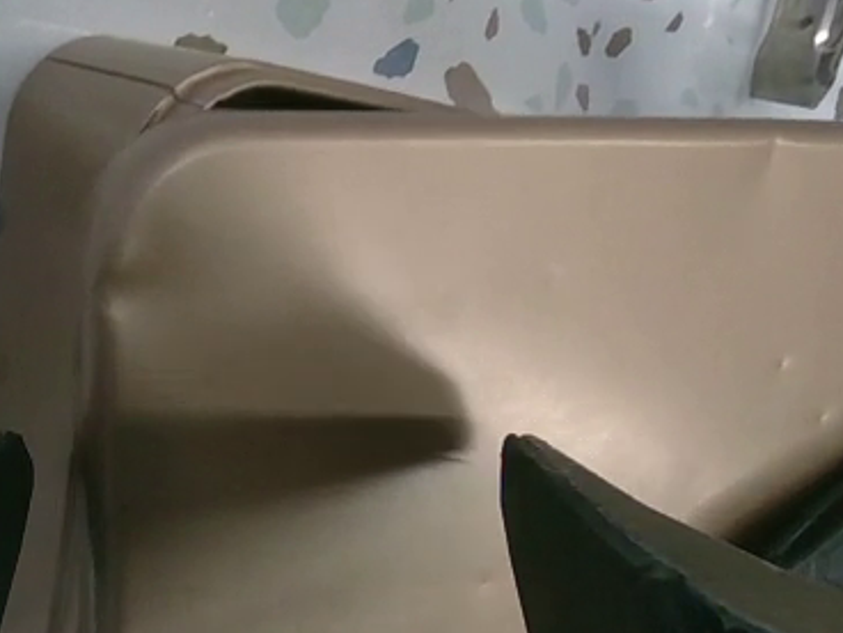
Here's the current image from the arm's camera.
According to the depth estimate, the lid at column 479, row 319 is 5.7 inches from the camera.
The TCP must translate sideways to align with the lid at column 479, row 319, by 1.4 inches right.
